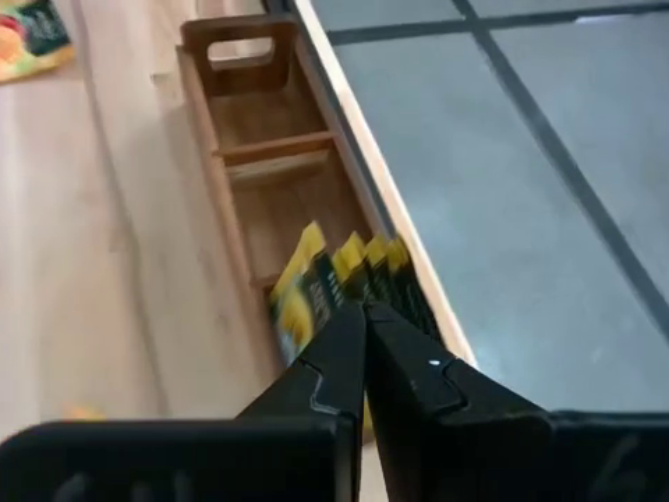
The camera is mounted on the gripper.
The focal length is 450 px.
Q1. So how much further back is the spot at (450,163) than the spot at (432,346), then in m? No need to be exact.
A1. 1.4

Q2. distance from camera to the spot at (634,275) in m? No need to be exact.
A2. 1.4

Q3. Report the depth value at the spot at (198,382). [m] No need to be exact.
A3. 0.2

Q4. does the camera sit more than 1 meter from the spot at (471,130)
Return a boolean.
A4. true

Q5. depth of the spot at (634,122)
[m] No need to be exact.
A5. 1.7

